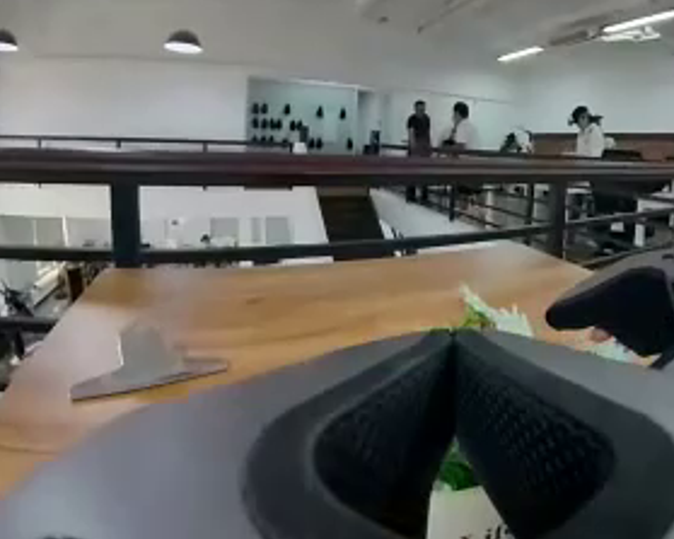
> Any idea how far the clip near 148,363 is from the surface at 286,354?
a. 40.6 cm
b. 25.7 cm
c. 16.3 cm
c. 16.3 cm
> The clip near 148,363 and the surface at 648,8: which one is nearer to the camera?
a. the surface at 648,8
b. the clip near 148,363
b. the clip near 148,363
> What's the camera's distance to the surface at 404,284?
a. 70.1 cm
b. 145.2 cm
a. 70.1 cm
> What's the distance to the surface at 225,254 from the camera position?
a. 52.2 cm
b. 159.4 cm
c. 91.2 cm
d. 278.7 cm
c. 91.2 cm
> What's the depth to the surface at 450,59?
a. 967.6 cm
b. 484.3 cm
b. 484.3 cm
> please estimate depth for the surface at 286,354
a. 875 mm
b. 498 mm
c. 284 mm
b. 498 mm
